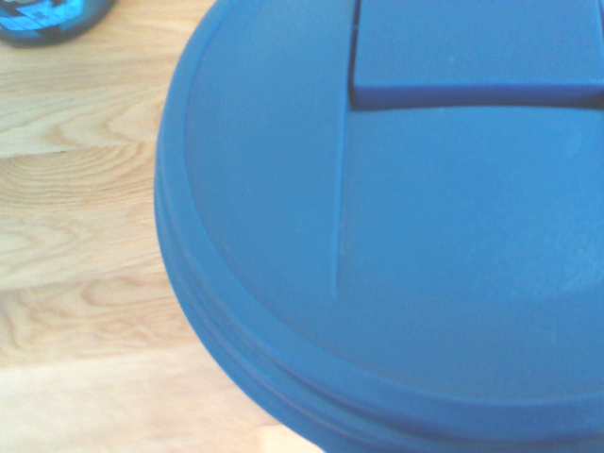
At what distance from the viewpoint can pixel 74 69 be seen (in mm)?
447

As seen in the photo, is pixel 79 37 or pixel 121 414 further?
pixel 79 37

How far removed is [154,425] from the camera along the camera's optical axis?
1.066ft

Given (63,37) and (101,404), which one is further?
(63,37)

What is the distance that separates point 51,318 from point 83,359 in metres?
0.036

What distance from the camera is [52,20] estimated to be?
432 mm

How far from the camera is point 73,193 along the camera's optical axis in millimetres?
397

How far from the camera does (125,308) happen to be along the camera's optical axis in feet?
1.173

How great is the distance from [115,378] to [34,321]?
0.067 m

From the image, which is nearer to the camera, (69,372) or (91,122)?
(69,372)

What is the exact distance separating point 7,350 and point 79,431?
7.2 cm

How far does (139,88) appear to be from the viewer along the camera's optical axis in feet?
1.425

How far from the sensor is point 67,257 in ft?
1.235

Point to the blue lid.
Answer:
(396,216)

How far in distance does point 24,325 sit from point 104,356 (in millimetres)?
58

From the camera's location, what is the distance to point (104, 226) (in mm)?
384

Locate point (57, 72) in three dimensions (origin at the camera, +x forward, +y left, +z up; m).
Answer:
(0.447, 0.191, 0.116)

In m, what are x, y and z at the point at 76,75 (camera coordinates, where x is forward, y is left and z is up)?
(0.445, 0.174, 0.113)
